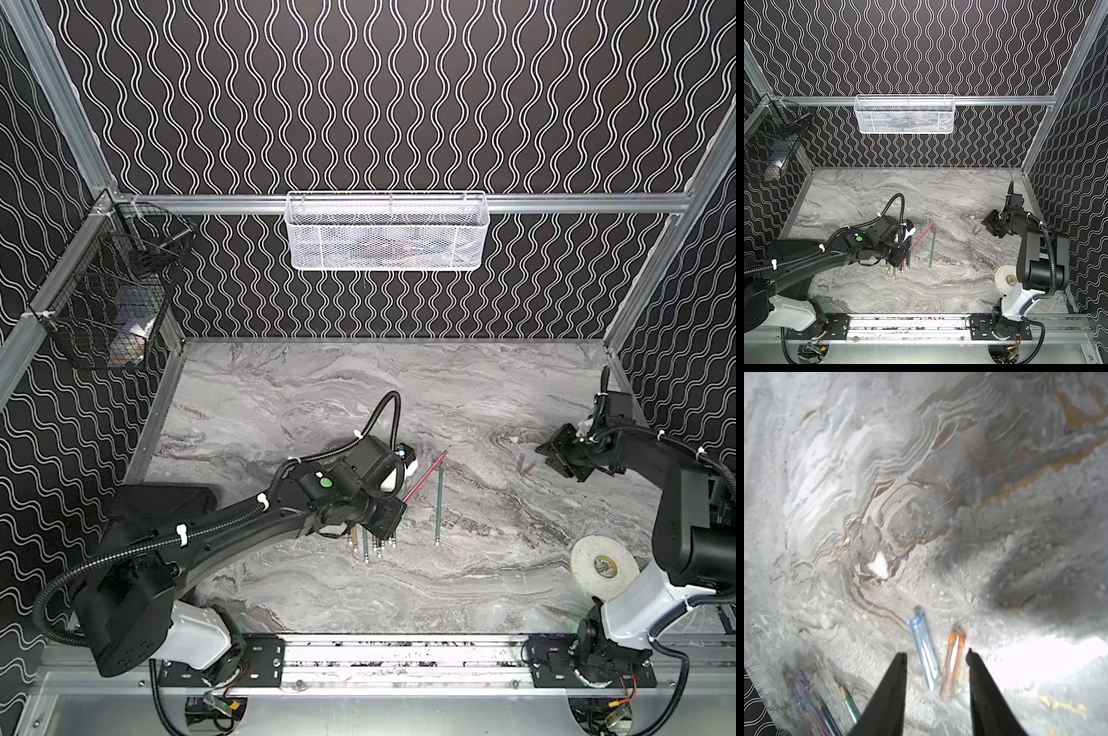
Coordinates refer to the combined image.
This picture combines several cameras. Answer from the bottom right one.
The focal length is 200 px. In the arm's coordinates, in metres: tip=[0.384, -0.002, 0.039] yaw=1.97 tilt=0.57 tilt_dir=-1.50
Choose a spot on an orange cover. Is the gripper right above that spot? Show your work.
Orange cover: pixel (953, 661)
Going straight down, the gripper lands at: (968, 628)
Offset right in the picture ≈ -0.010 m
Offset up in the picture ≈ -0.029 m
Picture right, in the arm's axes = (cos(yaw), sin(yaw)) = (cos(1.97), sin(1.97)) = (-0.389, 0.921)
Picture up, in the arm's axes = (-sin(yaw), cos(yaw)) = (-0.921, -0.389)
Move = offset right × picture right + offset up × picture up = -0.010 × (-0.389, 0.921) + (-0.029) × (-0.921, -0.389) = (0.031, 0.002) m
Goal = tip + move = (0.384, -0.002) + (0.031, 0.002) = (0.415, 0.000) m
Distance to move = √(0.031² + 0.002²) = 0.031 m
Lined up (within 0.02 m)? 0.031 ≥ 0.02, so no
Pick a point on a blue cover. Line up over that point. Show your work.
Blue cover: pixel (924, 649)
Going straight down, the gripper lands at: (968, 628)
Offset right in the picture ≈ -0.031 m
Offset up in the picture ≈ -0.026 m
Picture right, in the arm's axes = (cos(yaw), sin(yaw)) = (cos(1.97), sin(1.97)) = (-0.389, 0.921)
Picture up, in the arm's axes = (-sin(yaw), cos(yaw)) = (-0.921, -0.389)
Move = offset right × picture right + offset up × picture up = -0.031 × (-0.389, 0.921) + (-0.026) × (-0.921, -0.389) = (0.036, -0.018) m
Goal = tip + move = (0.384, -0.002) + (0.036, -0.018) = (0.420, -0.020) m
Distance to move = √(0.036² + (-0.018)²) = 0.040 m
Lined up to begin with (within 0.02 m)? 0.040 ≥ 0.02, so no
